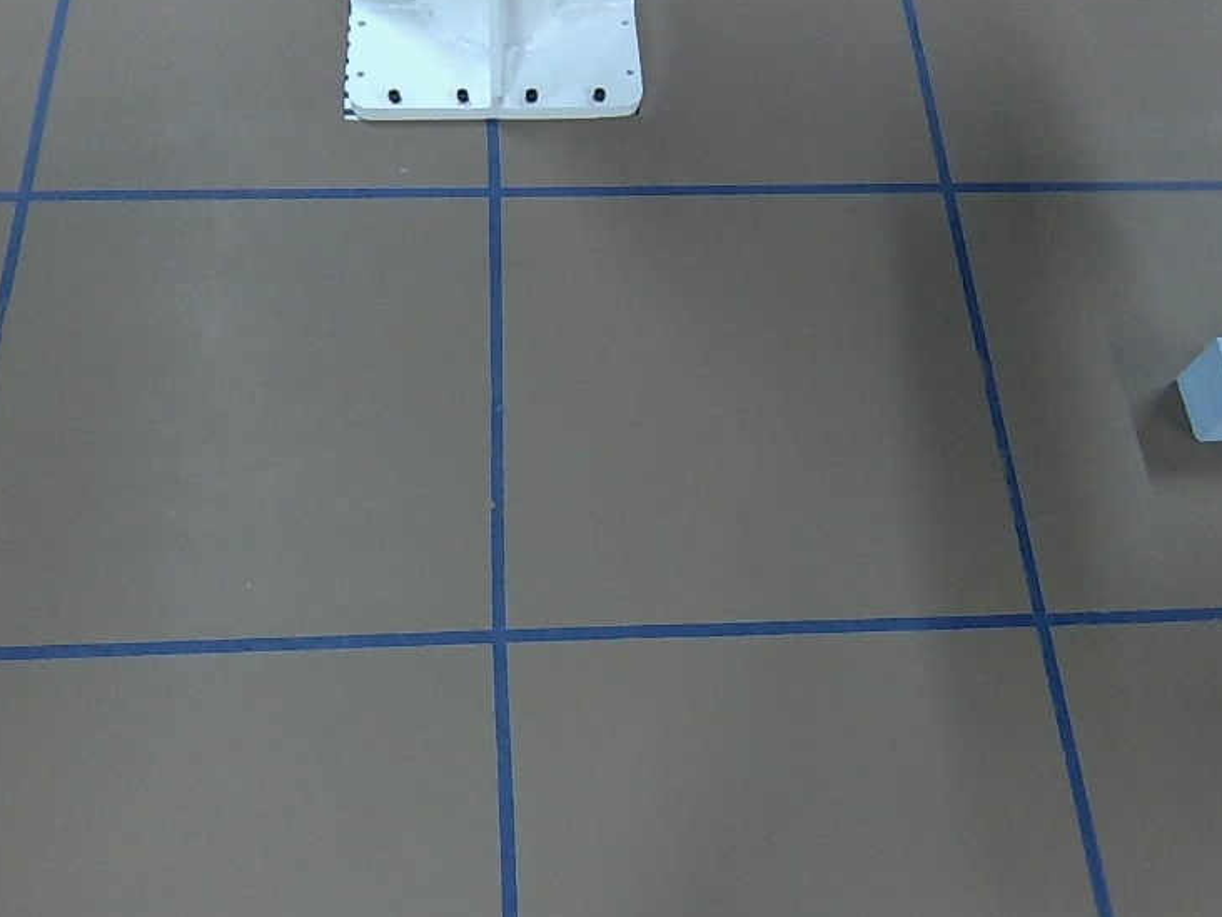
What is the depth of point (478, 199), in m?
0.991
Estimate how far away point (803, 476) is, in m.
0.896
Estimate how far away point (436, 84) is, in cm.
102.5
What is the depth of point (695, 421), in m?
0.917
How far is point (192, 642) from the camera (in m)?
0.819
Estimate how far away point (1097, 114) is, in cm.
106.8
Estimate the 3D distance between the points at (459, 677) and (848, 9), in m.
0.753
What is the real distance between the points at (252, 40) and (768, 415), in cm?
59.0
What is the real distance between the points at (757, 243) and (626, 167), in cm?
13.4
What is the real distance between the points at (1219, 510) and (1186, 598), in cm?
8.5
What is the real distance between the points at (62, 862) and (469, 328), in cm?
48.5
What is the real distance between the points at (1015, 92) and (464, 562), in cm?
68.4
